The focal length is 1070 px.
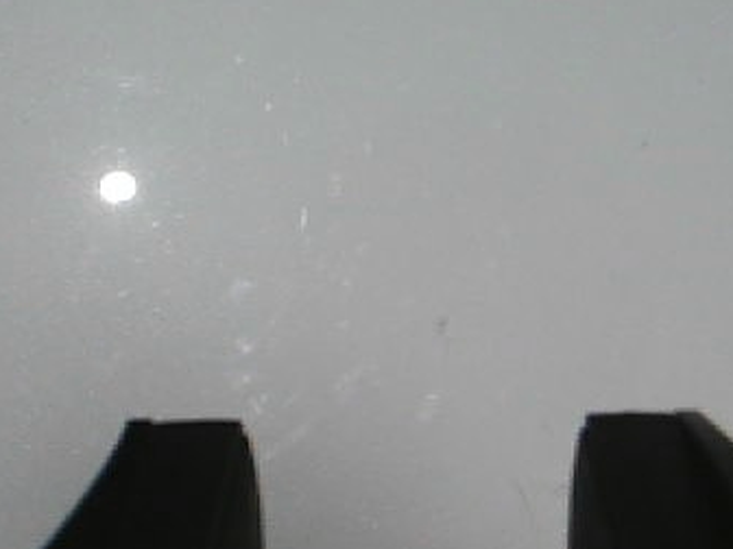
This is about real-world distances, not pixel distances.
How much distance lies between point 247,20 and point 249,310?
12.1cm

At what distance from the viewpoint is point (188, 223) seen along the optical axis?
14.09 inches

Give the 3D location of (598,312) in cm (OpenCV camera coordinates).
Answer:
(7.6, 1.2, 34.9)

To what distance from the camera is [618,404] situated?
1.100ft

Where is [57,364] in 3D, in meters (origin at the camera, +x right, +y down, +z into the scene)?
(-0.094, 0.027, 0.333)

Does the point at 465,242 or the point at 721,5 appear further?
the point at 721,5

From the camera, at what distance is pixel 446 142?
0.378m

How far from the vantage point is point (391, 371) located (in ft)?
1.106

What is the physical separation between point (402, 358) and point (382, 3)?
0.147 meters

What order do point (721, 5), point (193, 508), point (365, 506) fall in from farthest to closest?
1. point (721, 5)
2. point (365, 506)
3. point (193, 508)

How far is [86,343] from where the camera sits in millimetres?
337

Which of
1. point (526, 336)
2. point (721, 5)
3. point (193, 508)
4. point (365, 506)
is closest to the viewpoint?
point (193, 508)

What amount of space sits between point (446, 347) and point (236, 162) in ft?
0.321

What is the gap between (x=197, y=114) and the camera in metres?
0.379

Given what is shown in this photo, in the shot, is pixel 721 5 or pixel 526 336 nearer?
pixel 526 336

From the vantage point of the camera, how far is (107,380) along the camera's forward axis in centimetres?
33.1

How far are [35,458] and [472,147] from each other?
0.176m

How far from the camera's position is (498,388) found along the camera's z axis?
0.336 metres

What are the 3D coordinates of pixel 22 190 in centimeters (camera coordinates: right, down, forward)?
(-11.4, -2.8, 36.1)

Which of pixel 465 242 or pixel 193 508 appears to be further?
pixel 465 242

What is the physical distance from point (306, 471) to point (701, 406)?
0.406 feet

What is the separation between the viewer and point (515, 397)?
33.5 cm

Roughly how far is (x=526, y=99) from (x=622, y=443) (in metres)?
0.294
